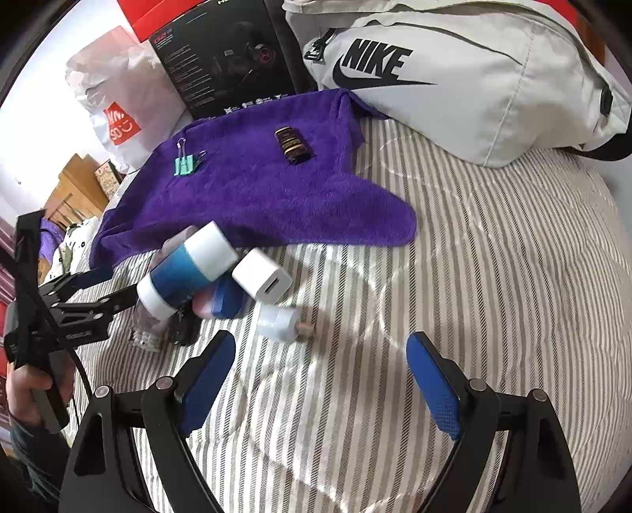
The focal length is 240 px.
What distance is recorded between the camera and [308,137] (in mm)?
253

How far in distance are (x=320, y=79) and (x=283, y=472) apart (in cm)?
42.8

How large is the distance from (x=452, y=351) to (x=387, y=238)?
87 mm

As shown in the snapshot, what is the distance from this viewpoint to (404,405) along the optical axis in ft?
0.388

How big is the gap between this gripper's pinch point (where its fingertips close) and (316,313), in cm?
3.1

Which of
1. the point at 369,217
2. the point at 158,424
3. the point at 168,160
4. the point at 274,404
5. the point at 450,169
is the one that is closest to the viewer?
the point at 158,424

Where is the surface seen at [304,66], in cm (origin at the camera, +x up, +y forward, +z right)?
(32.4, 29.0, -2.7)

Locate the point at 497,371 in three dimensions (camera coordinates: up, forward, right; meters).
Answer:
(-0.064, 0.111, 0.109)

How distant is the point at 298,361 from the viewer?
14.5cm

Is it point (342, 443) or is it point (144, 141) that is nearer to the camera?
point (342, 443)

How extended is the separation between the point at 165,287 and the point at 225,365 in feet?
0.273

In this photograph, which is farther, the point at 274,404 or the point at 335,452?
the point at 274,404

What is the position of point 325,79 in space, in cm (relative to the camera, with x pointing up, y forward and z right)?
(25.6, 25.7, 0.5)

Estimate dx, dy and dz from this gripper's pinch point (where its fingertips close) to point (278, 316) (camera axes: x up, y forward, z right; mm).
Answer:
(8, 11, -26)

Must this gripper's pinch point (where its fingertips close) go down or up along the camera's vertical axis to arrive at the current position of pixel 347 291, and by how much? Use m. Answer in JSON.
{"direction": "up", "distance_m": 0.021}

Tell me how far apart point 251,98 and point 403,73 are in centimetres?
26.9

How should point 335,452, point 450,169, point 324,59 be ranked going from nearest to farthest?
point 335,452, point 450,169, point 324,59

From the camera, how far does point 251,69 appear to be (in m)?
0.271

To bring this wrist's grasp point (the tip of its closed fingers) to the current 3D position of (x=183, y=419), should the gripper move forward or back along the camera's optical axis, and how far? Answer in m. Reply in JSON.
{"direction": "back", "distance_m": 0.074}

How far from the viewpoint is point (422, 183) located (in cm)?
19.2

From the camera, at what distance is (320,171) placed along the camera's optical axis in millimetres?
217

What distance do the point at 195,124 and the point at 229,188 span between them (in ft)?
0.641

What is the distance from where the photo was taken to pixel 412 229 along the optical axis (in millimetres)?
162

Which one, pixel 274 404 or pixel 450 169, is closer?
pixel 274 404

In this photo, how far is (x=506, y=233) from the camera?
15.1cm

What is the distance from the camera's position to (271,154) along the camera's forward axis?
0.252 metres

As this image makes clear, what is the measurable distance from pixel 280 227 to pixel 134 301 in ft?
0.489
